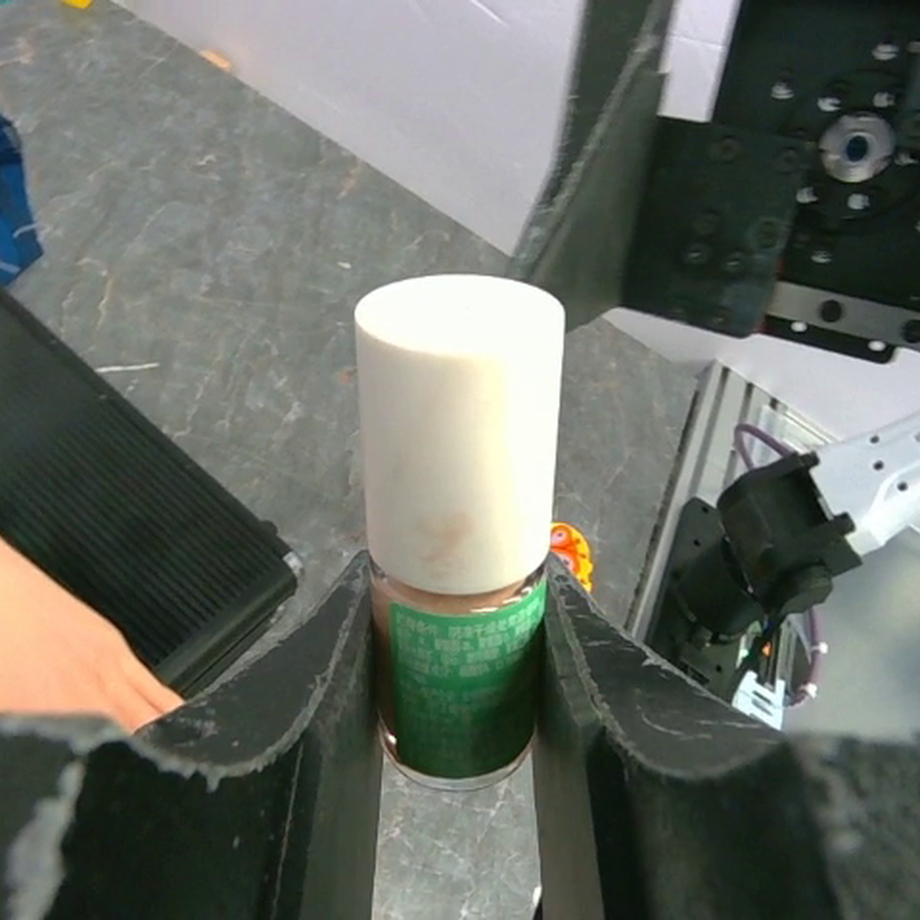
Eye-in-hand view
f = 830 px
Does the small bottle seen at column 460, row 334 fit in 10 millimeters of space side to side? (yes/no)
no

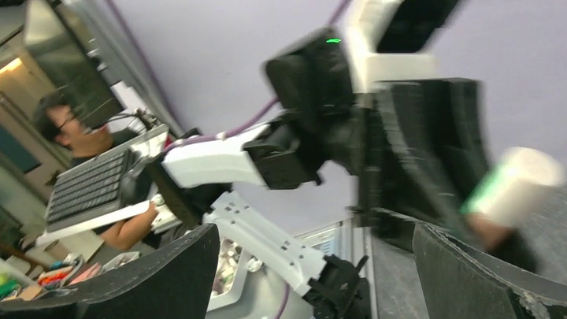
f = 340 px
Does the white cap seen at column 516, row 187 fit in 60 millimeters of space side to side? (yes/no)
yes

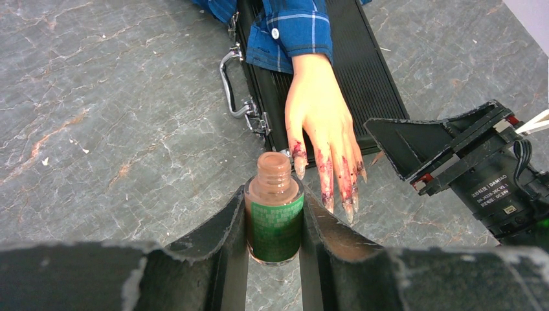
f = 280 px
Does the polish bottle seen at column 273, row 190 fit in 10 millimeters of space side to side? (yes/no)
no

